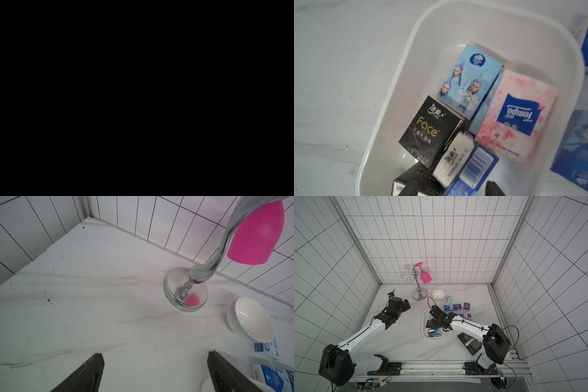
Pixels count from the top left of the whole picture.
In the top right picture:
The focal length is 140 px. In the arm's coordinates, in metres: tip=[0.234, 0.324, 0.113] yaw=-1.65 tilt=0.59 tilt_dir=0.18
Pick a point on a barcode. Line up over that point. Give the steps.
Barcode: at (470, 175)
Going straight down, the gripper lands at: (458, 173)
Offset right in the picture ≈ 0.010 m
Offset up in the picture ≈ -0.003 m
Picture right, in the arm's axes = (cos(yaw), sin(yaw)) = (cos(-1.65), sin(-1.65)) = (-0.079, -0.997)
Picture up, in the arm's axes = (-sin(yaw), cos(yaw)) = (0.997, -0.079)
Move = offset right × picture right + offset up × picture up = 0.010 × (-0.079, -0.997) + (-0.003) × (0.997, -0.079) = (-0.004, -0.010) m
Target = tip + move = (0.234, 0.324) + (-0.004, -0.010) = (0.230, 0.314) m
Length of the move = √((-0.004)² + (-0.010)²) = 0.011 m
Already lined up (within 0.02 m)? 0.011 < 0.02, so yes
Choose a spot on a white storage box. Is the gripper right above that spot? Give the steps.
White storage box: at (493, 19)
Going straight down, the gripper lands at: (458, 173)
Offset right in the picture ≈ 0.035 m
Offset up in the picture ≈ 0.144 m
Picture right, in the arm's axes = (cos(yaw), sin(yaw)) = (cos(-1.65), sin(-1.65)) = (-0.079, -0.997)
Picture up, in the arm's axes = (-sin(yaw), cos(yaw)) = (0.997, -0.079)
Move = offset right × picture right + offset up × picture up = 0.035 × (-0.079, -0.997) + 0.144 × (0.997, -0.079) = (0.141, -0.046) m
Target = tip + move = (0.234, 0.324) + (0.141, -0.046) = (0.375, 0.278) m
Length of the move = √(0.141² + (-0.046)²) = 0.148 m
Lined up (within 0.02 m)? 0.148 ≥ 0.02, so no
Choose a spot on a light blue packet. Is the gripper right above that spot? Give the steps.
Light blue packet: at (469, 80)
Going straight down, the gripper lands at: (458, 173)
Offset right in the picture ≈ 0.009 m
Offset up in the picture ≈ 0.092 m
Picture right, in the arm's axes = (cos(yaw), sin(yaw)) = (cos(-1.65), sin(-1.65)) = (-0.079, -0.997)
Picture up, in the arm's axes = (-sin(yaw), cos(yaw)) = (0.997, -0.079)
Move = offset right × picture right + offset up × picture up = 0.009 × (-0.079, -0.997) + 0.092 × (0.997, -0.079) = (0.091, -0.016) m
Target = tip + move = (0.234, 0.324) + (0.091, -0.016) = (0.325, 0.308) m
Length of the move = √(0.091² + (-0.016)²) = 0.092 m
Lined up (within 0.02 m)? 0.092 ≥ 0.02, so no
